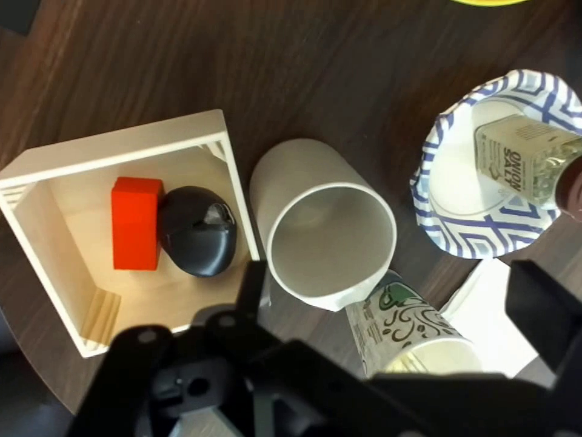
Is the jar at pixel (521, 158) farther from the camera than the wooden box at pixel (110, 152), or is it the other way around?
jar
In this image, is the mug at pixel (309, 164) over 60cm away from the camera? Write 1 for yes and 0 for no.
0
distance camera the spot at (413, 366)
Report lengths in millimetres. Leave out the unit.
294
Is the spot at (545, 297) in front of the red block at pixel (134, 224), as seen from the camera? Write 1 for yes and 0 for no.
1
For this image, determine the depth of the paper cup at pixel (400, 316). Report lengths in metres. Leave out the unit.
0.326
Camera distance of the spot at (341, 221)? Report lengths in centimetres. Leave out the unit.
32.9
